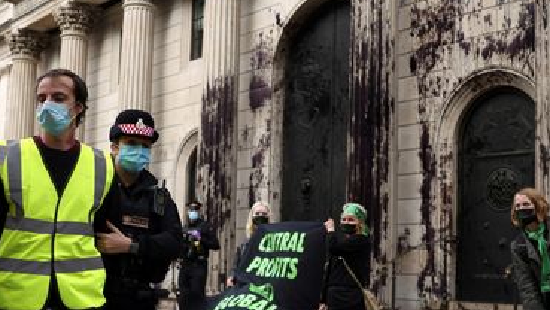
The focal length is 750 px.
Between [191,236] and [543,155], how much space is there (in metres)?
6.22

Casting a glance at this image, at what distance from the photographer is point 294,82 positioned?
54.9ft

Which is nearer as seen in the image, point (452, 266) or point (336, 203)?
point (452, 266)

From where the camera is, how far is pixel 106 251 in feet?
11.7

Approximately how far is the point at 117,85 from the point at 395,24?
11087mm

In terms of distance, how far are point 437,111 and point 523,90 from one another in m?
1.63

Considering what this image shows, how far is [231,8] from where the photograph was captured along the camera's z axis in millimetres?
17041

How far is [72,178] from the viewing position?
3.50 m

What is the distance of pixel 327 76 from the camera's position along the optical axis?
1593cm

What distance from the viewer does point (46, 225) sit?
340 centimetres

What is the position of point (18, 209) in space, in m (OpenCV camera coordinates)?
(-1.16, 0.25, 3.41)

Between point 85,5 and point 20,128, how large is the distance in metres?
5.22

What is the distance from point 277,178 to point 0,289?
13142 mm

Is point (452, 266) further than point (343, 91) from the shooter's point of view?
No

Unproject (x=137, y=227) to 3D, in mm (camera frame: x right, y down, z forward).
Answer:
(-709, 376, 3875)

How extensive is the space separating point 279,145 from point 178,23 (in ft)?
18.0

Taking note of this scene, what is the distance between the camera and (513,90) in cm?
1221

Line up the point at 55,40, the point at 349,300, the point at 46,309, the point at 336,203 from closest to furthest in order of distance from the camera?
the point at 46,309 < the point at 349,300 < the point at 336,203 < the point at 55,40

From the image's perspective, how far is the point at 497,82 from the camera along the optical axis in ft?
40.6

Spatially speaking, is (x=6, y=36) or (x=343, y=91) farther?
(x=6, y=36)

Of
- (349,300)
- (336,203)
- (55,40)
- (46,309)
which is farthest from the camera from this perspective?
(55,40)

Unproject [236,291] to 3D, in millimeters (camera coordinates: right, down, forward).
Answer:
(-442, 1563, 8483)

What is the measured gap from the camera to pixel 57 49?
85.9ft
